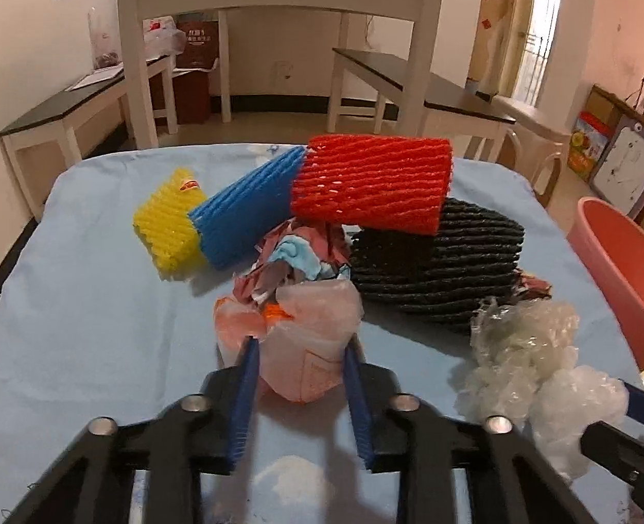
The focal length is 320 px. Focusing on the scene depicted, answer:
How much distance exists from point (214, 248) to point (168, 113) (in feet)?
5.091

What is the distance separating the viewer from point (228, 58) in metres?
1.322

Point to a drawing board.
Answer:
[628,164]

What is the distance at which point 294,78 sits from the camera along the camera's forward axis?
156.5cm

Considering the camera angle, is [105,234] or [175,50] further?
[175,50]

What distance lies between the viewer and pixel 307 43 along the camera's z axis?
1.422m

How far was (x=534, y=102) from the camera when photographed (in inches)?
82.27

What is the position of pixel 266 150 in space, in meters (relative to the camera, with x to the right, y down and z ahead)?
(-0.051, -0.105, 0.283)

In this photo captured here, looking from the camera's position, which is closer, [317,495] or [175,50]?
[317,495]

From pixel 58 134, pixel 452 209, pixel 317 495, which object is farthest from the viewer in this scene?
pixel 58 134

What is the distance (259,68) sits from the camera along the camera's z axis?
149.5cm

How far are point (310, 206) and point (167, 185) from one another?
119 mm

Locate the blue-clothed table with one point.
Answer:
(92, 314)

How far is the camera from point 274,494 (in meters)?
0.110

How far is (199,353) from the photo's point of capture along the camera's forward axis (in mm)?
155

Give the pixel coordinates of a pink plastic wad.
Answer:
(303, 329)

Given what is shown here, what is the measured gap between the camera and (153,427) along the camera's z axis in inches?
2.48

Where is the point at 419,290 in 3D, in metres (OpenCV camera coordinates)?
(0.054, 0.015, 0.168)

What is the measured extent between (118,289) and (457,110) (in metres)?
0.793

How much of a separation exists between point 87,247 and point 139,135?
0.527 metres
